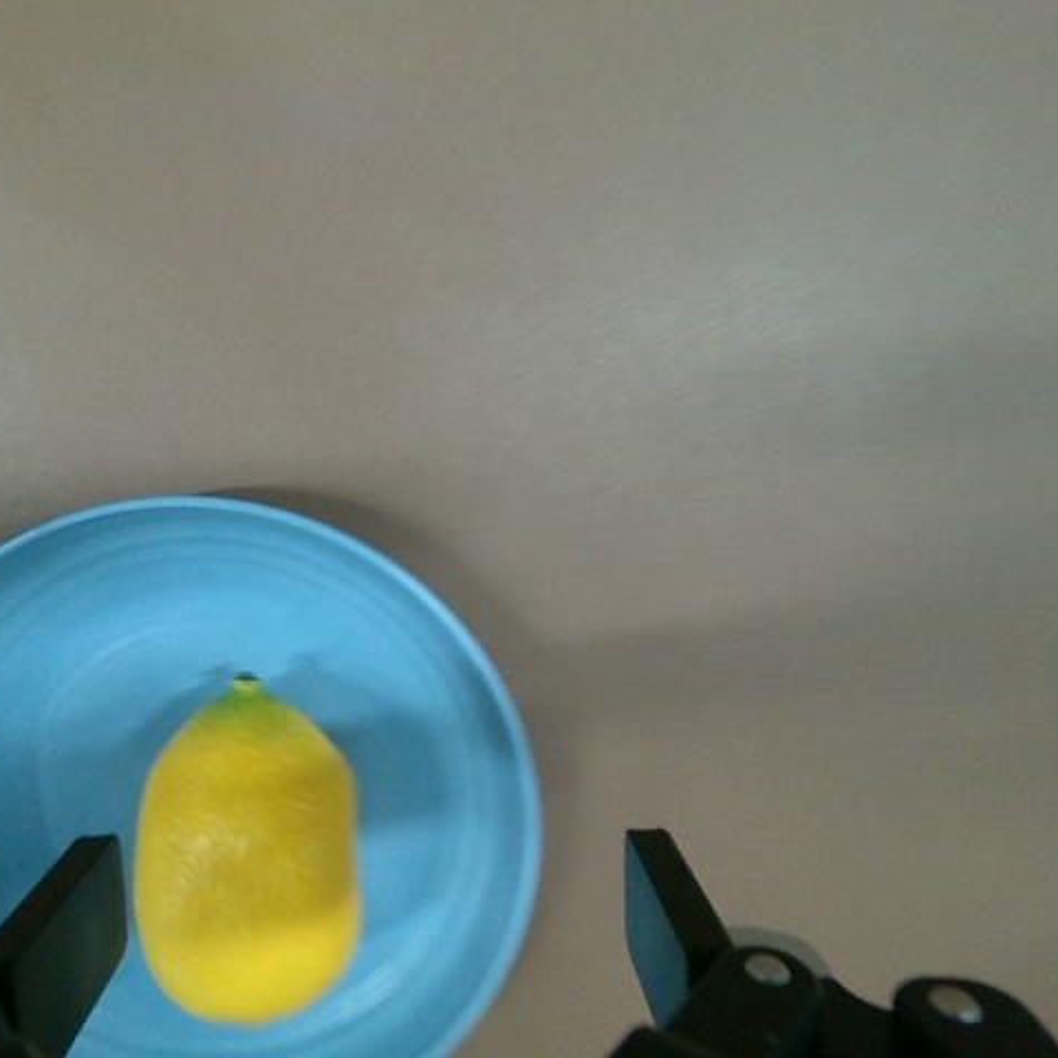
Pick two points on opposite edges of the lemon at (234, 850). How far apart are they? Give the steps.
Physical span ≈ 5.6 cm
Endpoints: (137, 850), (355, 850)
Span in pixels = 355 - 137 = 218 px
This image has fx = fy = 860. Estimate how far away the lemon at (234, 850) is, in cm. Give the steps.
Depth = focal length · physical span / span in pixels = 860 · 5.6 / 218 = 22.1 cm
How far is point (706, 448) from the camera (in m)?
0.262
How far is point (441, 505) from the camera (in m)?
0.262
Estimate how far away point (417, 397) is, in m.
0.258
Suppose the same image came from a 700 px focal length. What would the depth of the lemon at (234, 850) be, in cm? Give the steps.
Depth = focal length · physical span / span in pixels = 700 · 5.6 / 218 = 18.0 cm
